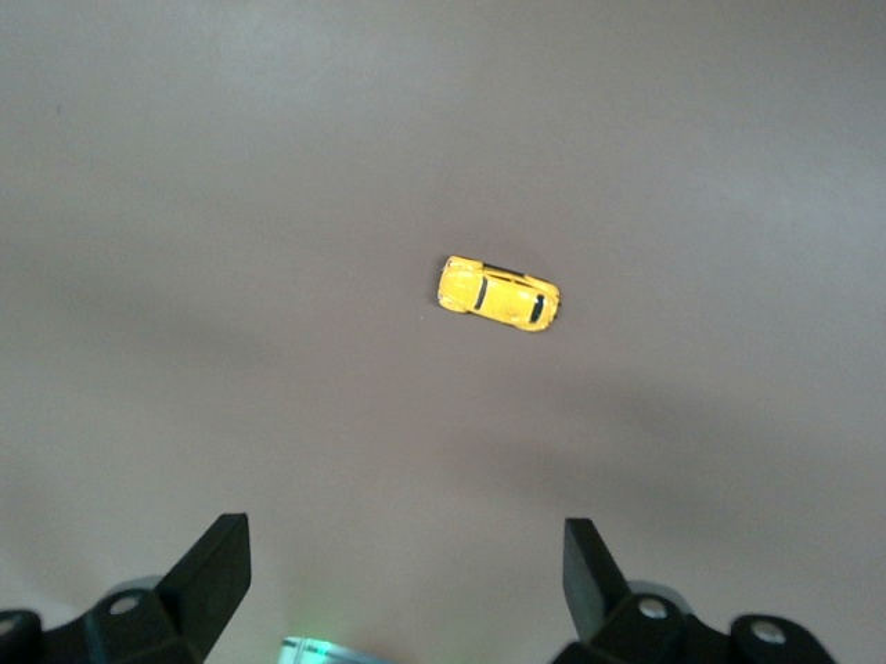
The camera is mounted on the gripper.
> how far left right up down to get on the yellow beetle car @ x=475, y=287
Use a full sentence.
Aligning the claw with the yellow beetle car @ x=475, y=287 in the gripper's own frame takes 3.8 cm right and 6.5 cm up.
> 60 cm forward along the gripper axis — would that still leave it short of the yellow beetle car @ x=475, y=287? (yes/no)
No
